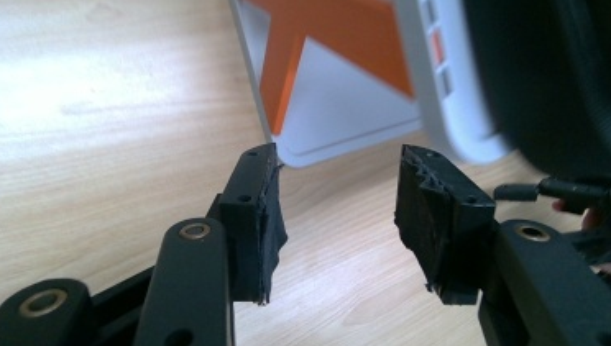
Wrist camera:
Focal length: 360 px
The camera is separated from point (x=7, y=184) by 20.6 cm.
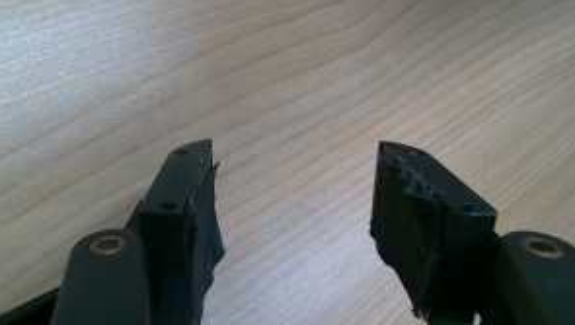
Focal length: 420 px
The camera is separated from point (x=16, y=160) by 10.3 cm.
